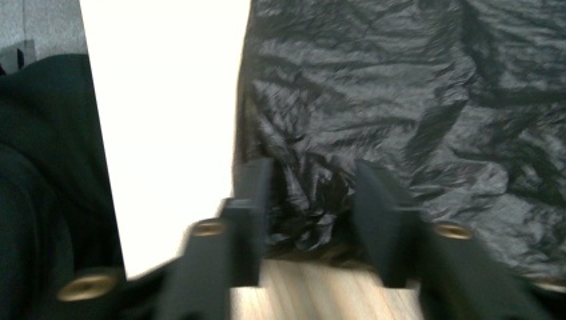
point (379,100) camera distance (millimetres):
124
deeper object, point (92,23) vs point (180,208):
point (92,23)
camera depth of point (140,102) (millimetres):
146
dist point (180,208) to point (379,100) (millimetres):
96
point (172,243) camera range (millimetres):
115
